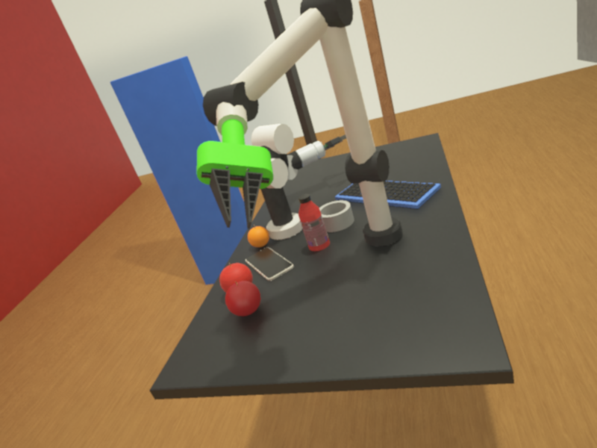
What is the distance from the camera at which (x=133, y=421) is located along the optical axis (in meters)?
1.89

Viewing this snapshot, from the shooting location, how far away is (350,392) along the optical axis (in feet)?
5.51

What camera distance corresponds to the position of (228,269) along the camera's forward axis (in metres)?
1.00

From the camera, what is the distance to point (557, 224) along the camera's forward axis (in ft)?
7.39

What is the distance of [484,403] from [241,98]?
52.82 inches

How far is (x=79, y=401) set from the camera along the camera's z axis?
212.7cm

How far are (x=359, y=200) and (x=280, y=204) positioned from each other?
0.830 feet

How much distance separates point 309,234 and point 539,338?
1.15 metres

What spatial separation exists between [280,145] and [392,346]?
0.64m

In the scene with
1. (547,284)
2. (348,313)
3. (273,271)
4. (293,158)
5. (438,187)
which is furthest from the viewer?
(547,284)

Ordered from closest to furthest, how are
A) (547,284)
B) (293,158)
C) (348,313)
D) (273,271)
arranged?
1. (348,313)
2. (273,271)
3. (293,158)
4. (547,284)

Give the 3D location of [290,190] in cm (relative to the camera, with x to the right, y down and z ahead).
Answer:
(-2.9, -12.7, 156.6)

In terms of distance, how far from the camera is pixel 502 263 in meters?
2.10

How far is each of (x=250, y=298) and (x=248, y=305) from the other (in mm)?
17

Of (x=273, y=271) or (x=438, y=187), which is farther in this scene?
(x=438, y=187)

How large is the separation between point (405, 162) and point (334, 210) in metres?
0.40

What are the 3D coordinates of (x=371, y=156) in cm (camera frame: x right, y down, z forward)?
(16.4, -15.3, 94.5)

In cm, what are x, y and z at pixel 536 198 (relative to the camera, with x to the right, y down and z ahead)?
(144.7, -15.7, 254.6)

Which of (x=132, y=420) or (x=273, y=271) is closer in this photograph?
(x=273, y=271)

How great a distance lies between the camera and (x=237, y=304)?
2.954 ft

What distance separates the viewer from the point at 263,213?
1.44 meters

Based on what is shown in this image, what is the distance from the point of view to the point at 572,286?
6.005 ft
